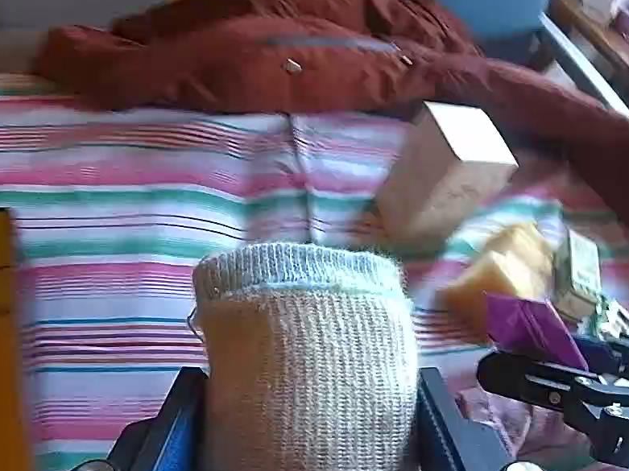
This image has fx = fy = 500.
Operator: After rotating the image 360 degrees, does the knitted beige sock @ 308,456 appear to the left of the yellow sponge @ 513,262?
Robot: Yes
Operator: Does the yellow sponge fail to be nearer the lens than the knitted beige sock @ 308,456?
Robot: Yes
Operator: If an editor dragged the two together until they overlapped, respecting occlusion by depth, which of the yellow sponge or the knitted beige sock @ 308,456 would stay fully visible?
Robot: The knitted beige sock
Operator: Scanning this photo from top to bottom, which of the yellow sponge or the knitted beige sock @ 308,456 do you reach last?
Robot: The knitted beige sock
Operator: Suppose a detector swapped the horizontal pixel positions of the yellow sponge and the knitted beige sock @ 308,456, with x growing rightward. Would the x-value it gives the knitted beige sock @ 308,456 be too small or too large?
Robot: Too large
